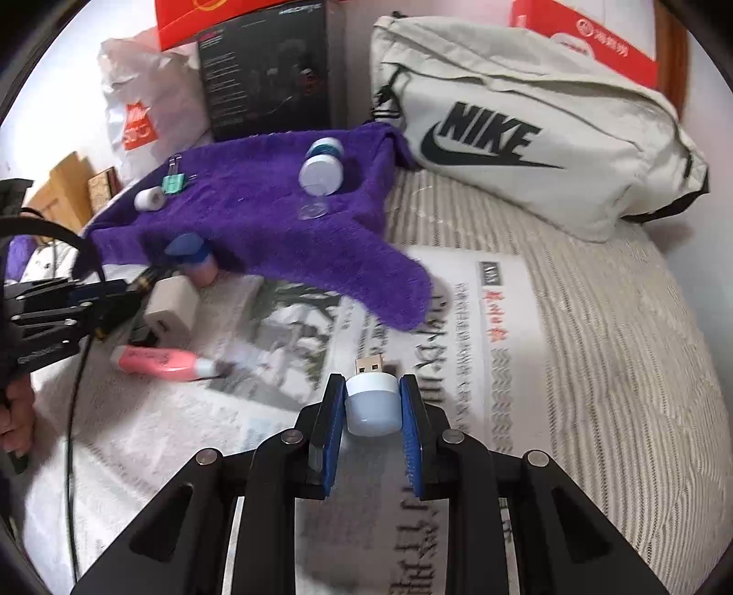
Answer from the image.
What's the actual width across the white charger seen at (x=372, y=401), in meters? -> around 0.021 m
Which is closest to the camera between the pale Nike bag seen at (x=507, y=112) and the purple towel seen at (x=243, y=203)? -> the pale Nike bag
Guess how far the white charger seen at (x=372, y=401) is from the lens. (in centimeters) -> around 10.6 cm
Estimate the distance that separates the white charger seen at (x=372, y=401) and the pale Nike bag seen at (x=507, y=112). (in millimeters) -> around 248 mm
